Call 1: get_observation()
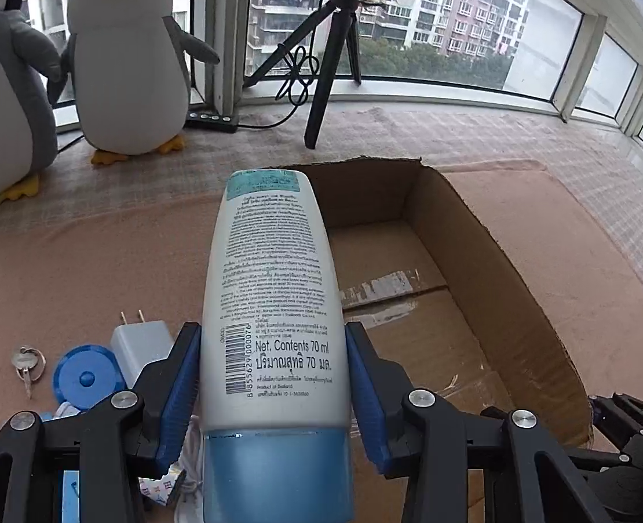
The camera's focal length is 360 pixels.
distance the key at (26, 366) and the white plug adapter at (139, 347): 3.6 in
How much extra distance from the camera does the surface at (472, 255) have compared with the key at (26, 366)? 3.5 in
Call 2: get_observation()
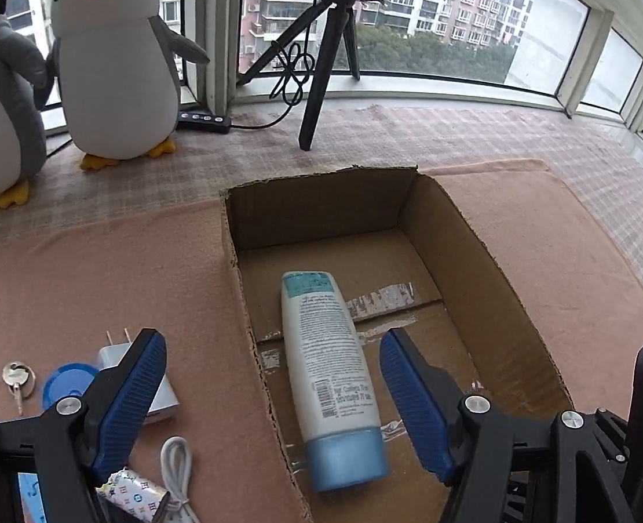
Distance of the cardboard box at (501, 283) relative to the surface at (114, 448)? 9.1 in
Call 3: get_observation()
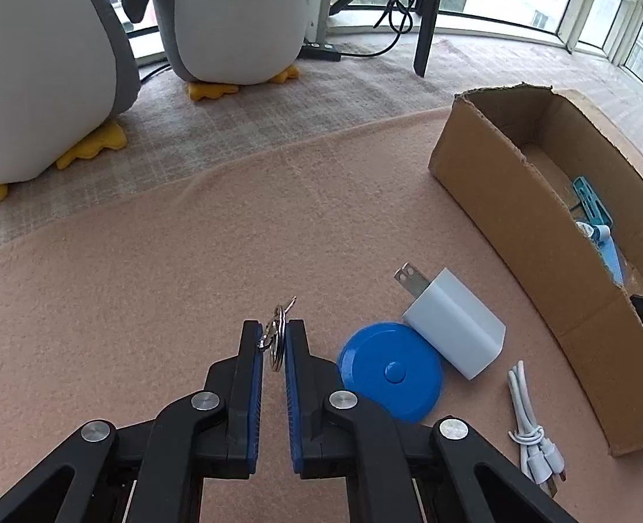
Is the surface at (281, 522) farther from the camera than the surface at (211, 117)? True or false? false
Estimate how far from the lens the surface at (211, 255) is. 6.9 in
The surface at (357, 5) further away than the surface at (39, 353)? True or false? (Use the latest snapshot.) true
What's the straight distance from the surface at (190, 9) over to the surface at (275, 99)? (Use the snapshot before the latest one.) 6.5 in
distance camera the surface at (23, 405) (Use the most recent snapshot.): 4.4 in
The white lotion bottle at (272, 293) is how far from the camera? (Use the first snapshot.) 4.2 in
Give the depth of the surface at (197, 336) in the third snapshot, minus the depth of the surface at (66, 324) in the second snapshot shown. -1.9 in
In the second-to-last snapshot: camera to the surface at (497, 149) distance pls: 18.7 in
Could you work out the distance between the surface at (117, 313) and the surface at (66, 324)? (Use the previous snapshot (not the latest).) 1.6 in
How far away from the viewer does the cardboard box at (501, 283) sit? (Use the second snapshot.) 8.7 in
